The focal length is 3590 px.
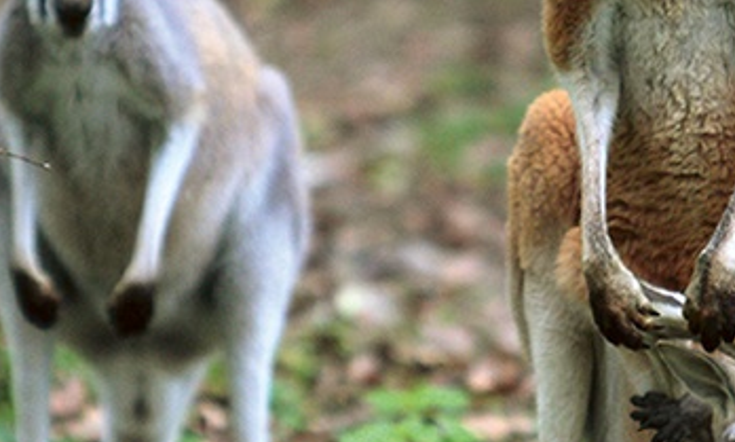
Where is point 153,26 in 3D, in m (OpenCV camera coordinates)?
(-0.56, -0.51, 9.47)

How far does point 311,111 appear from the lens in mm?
17832

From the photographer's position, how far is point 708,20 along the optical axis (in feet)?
21.7

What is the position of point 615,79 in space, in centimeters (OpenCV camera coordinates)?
(47, -27, 684)

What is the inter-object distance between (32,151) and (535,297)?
8.50 ft

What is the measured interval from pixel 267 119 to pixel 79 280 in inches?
34.8

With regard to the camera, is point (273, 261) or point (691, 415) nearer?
point (691, 415)

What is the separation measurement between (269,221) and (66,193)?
2.45ft

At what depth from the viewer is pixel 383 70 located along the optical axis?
60.8 ft

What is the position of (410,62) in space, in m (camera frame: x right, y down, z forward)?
(0.22, -0.82, 18.62)

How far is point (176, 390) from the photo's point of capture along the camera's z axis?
9959mm

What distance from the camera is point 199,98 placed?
9652 millimetres

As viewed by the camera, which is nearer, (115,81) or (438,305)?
(115,81)

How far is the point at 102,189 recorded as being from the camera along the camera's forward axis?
9.63 meters

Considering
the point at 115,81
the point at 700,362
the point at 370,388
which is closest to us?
the point at 700,362

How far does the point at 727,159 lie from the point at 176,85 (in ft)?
9.71

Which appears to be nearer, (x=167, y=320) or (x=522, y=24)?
(x=167, y=320)

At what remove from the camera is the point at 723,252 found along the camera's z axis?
20.7 feet

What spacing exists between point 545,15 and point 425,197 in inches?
353

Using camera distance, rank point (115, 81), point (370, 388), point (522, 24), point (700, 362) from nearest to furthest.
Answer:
point (700, 362) < point (115, 81) < point (370, 388) < point (522, 24)

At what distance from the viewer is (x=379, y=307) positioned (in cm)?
1392

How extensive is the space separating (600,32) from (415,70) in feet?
38.3

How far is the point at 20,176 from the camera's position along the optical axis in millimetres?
9451
